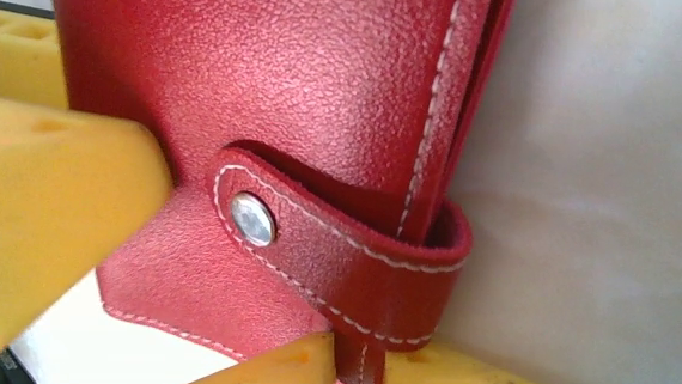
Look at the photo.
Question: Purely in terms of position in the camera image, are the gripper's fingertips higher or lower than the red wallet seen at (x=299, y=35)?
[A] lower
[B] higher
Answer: [A]

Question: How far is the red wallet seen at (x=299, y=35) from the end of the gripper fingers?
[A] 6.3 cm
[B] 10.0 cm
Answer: [A]

